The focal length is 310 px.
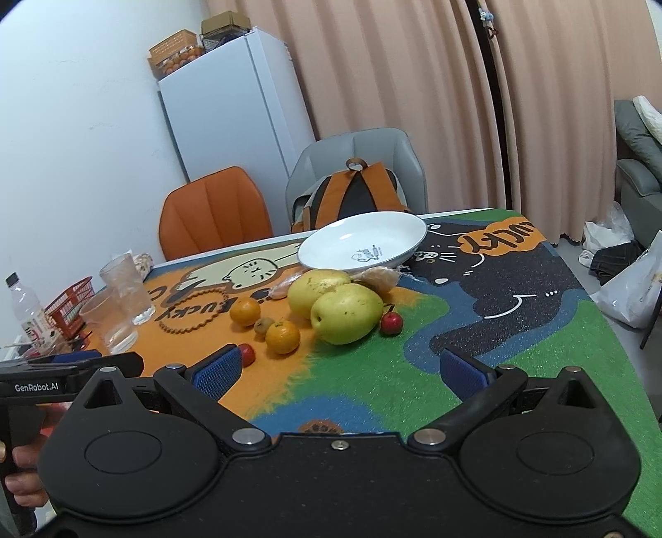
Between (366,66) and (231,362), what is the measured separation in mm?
1643

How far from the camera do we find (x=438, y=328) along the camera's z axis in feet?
1.053

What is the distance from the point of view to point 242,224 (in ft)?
3.968

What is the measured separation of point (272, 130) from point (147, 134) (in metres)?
0.570

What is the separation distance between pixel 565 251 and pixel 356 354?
72.19 inches

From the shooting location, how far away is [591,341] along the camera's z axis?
0.229 m

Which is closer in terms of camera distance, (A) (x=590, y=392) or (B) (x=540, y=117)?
(A) (x=590, y=392)

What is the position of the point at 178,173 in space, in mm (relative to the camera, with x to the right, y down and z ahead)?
(-756, -462, 1250)

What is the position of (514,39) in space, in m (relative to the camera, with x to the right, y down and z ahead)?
(0.887, -1.188, 1.041)

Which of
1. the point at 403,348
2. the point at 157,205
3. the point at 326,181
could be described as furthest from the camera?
the point at 157,205

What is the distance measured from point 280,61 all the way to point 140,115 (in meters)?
0.679

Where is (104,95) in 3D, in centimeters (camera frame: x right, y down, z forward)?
(-93.0, -69.7, 79.5)

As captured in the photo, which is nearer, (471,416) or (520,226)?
(471,416)

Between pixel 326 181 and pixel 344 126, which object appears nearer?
pixel 326 181

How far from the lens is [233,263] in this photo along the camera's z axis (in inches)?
25.12

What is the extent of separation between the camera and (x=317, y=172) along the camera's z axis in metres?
1.006

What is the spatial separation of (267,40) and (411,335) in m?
1.332

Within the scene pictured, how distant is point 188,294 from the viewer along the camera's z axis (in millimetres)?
559

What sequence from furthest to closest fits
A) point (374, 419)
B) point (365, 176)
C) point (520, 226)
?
1. point (365, 176)
2. point (520, 226)
3. point (374, 419)

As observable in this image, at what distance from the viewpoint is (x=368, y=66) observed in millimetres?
1330

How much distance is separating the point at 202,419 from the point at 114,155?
127.3 centimetres

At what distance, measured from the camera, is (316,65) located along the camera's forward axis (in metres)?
1.356

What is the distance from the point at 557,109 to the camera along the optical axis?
1.186m
